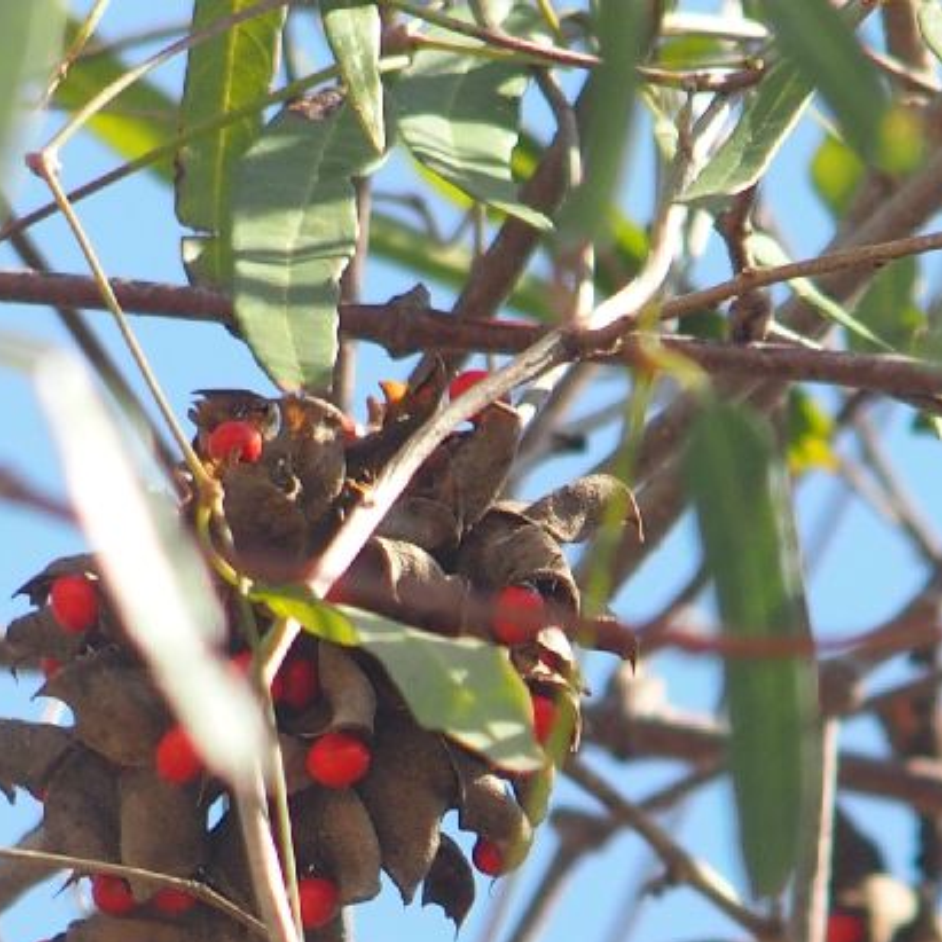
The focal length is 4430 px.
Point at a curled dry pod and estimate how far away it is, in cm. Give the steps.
Location: (409, 798)
Endpoints: (404, 713), (409, 901)
Size in pixels = √((409 − 404)² + (901 − 713)²) = 188 px
Physical size ≈ 2.1 cm
Distance from the camera = focal length × physical size ÷ size in pixels = 4430 × 2.1 ÷ 188 = 49.5 cm
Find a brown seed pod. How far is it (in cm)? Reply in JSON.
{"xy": [10, 755], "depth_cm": 50.9}
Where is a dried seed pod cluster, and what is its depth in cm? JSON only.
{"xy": [312, 695], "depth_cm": 49.8}
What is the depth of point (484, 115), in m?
0.575
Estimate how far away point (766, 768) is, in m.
0.441
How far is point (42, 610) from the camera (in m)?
0.506
